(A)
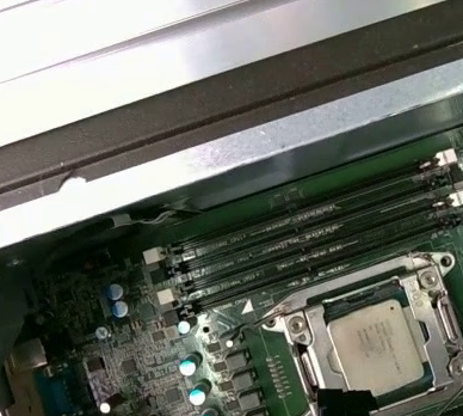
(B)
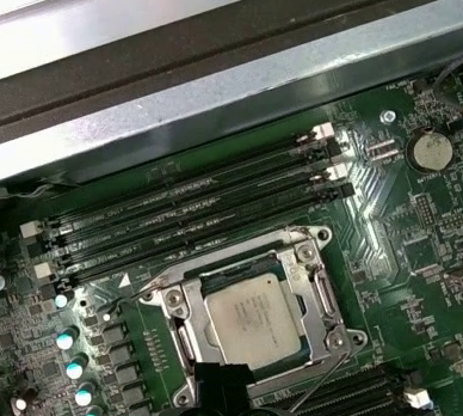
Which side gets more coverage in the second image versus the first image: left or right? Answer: Right
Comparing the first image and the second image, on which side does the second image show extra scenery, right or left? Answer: Right
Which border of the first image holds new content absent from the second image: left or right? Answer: Left
